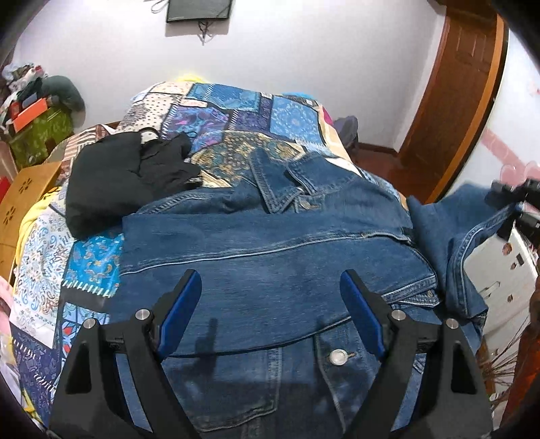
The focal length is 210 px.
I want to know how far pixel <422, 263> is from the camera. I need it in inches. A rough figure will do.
7
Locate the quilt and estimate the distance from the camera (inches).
<216, 111>, 22 inches
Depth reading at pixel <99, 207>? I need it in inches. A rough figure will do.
9
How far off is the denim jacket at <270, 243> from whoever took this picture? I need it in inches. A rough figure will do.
9
